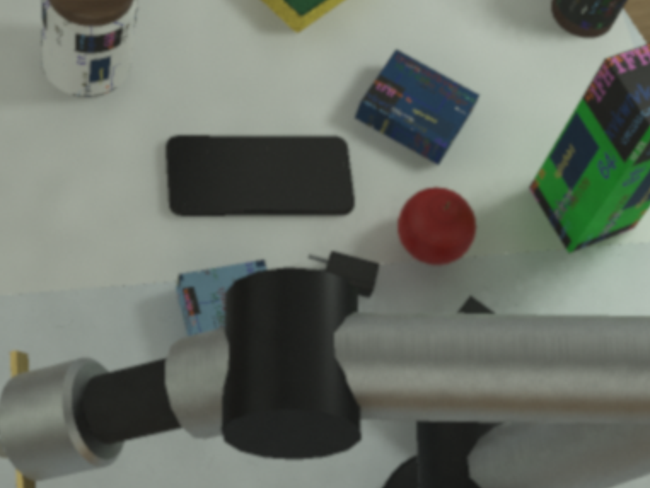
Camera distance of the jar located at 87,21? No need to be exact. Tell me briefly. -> 1.2 meters or so.
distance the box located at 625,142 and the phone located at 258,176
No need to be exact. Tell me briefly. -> approx 0.3 meters
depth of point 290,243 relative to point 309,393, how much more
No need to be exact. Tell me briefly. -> 0.4 meters more distance.
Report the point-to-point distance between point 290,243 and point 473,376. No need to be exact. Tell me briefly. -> It comes to 0.4 meters.
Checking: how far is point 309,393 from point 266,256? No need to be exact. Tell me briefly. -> It's about 0.4 meters.
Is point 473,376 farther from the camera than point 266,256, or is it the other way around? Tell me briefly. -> Point 266,256, by depth.
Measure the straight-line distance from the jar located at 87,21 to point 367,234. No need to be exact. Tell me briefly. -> I get 0.3 meters.
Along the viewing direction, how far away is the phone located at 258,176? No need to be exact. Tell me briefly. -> About 1.3 meters from the camera.
